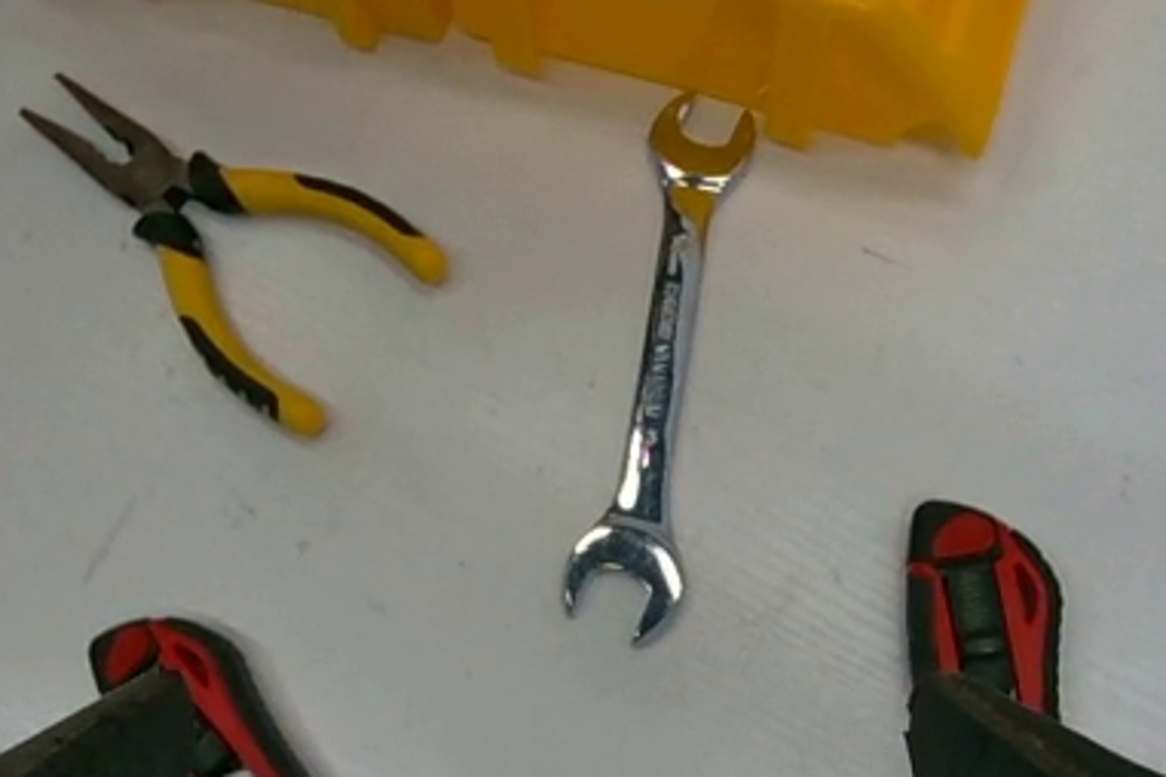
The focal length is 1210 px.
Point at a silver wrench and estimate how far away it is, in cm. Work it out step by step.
Position in the image: (656, 371)
Opposite edges: (625, 573), (710, 141)
Size in the image = sqrt((710 - 625)^2 + (573 - 141)^2) = 440 px
Real size ≈ 13.7 cm
Distance from the camera = focal length * real size / size in the image = 1210 * 13.7 / 440 = 37.7 cm
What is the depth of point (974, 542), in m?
0.320
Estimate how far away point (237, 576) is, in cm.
36.4
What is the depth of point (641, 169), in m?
0.376
